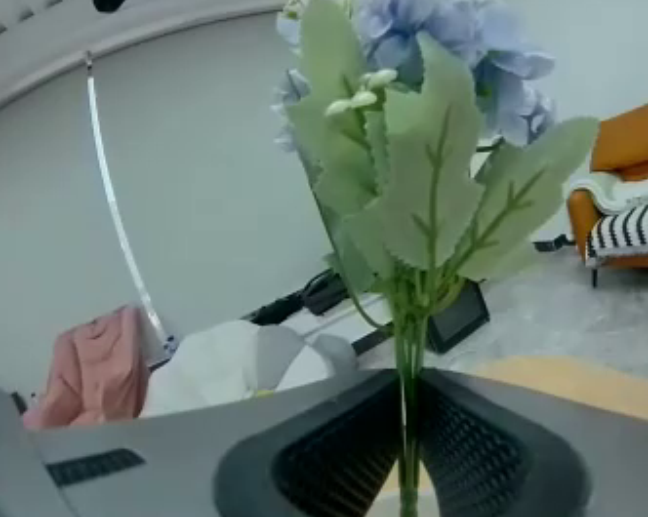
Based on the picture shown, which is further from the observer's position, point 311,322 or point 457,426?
point 311,322

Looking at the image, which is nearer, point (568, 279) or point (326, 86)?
point (326, 86)

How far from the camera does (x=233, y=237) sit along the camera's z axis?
198.9 centimetres

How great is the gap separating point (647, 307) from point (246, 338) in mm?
1978

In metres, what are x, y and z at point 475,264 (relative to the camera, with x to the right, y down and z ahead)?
(0.055, 0.003, 0.098)

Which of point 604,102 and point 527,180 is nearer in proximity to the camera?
point 527,180

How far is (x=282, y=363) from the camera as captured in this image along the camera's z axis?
1.571m

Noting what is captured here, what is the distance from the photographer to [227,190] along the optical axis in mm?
1968

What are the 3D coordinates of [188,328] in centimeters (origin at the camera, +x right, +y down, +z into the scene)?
(-88.0, 45.2, 192.2)

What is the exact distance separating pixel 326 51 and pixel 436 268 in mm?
85

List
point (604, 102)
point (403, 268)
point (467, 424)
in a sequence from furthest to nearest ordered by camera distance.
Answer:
point (604, 102) → point (403, 268) → point (467, 424)

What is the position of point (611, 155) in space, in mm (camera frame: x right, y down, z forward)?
(1474, -529, 1004)

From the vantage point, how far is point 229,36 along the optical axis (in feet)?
6.199

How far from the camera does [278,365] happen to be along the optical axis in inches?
61.73

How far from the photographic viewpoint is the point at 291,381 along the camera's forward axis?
4.879 ft

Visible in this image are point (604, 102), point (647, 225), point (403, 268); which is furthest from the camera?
point (604, 102)

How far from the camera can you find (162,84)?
1.831 m

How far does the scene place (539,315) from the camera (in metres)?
1.260

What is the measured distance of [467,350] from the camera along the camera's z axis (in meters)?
1.359

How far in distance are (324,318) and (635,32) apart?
248.3 cm

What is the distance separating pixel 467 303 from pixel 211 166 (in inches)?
71.06

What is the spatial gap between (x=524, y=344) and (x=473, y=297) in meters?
0.397

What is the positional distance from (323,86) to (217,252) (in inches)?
78.75
